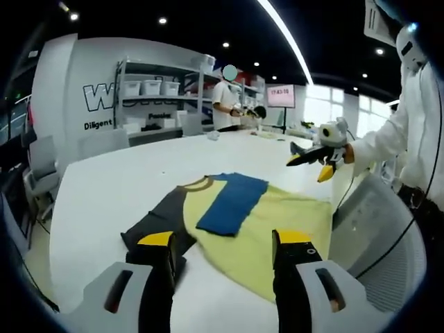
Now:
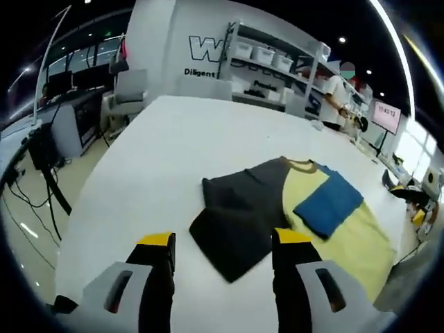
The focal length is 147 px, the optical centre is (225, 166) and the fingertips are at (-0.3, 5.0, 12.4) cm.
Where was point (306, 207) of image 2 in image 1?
[208, 219]
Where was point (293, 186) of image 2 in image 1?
[192, 206]
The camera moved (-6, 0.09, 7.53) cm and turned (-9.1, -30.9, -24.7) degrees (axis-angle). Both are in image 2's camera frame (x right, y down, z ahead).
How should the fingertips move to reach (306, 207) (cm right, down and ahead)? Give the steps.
Match in image 1: (208, 219)
Lens distortion: too large to triangulate
Depth ≈ 23.8 cm
Right of the camera ≈ 15.2 cm
Down from the camera ≈ 7.8 cm
Offset = (right, down, depth) - fingertips = (15.2, 7.8, 23.8) - (-0.3, 5.0, 12.4) = (15.5, 2.8, 11.4) cm
Would the fingertips close on that exact spot? no
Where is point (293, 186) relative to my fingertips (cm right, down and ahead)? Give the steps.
Match in image 1: (192, 206)
Lens distortion: too large to triangulate
Depth ≈ 29.0 cm
Right of the camera ≈ 14.8 cm
Down from the camera ≈ 4.3 cm
Offset = (right, down, depth) - fingertips = (14.8, 4.3, 29.0) - (-0.3, 5.0, 12.4) = (15.1, -0.7, 16.6) cm
Would the fingertips close on that exact spot? no
